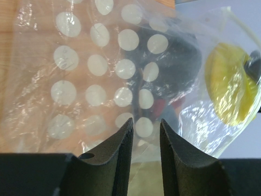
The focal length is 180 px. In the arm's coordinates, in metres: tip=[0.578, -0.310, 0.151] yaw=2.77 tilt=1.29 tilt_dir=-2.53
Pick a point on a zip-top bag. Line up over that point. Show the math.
Zip-top bag: pixel (73, 94)
Where the gripper would land: (49, 117)
Gap right in the image ≈ 0.033 m
Gap up in the image ≈ 0.030 m
Image right, in the arm's axes = (cos(yaw), sin(yaw)) = (cos(2.77), sin(2.77)) = (-0.932, 0.363)
Image up, in the arm's axes = (-sin(yaw), cos(yaw)) = (-0.363, -0.932)
Move = gap right · image right + gap up · image up = 0.033 · (-0.932, 0.363) + 0.030 · (-0.363, -0.932) = (-0.042, -0.016) m
New position = tip + move = (0.578, -0.310) + (-0.042, -0.016) = (0.536, -0.326) m
Distance to move = √((-0.042)² + (-0.016)²) = 0.045 m
Lined up already (within 0.02 m)? 0.045 ≥ 0.02, so no
